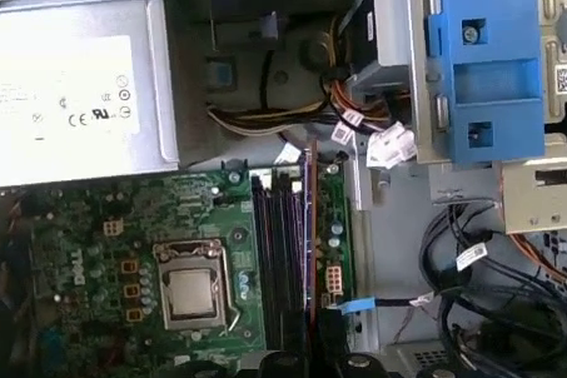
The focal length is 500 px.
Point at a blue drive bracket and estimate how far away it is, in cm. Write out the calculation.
Position in the image: (485, 38)
Endpoints: (439, 65), (540, 60)
Size in pixels = √((540 − 439)² + (65 − 60)²) = 101 px
True size ≈ 4.2 cm
Distance from the camera = focal length × true size / size in pixels = 500 × 4.2 / 101 = 20.8 cm
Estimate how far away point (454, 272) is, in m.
0.374
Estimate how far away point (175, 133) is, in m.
0.220
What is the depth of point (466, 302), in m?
0.371
